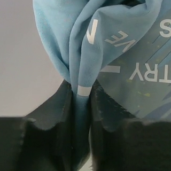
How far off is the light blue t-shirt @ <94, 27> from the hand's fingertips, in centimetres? 5.2 centimetres.
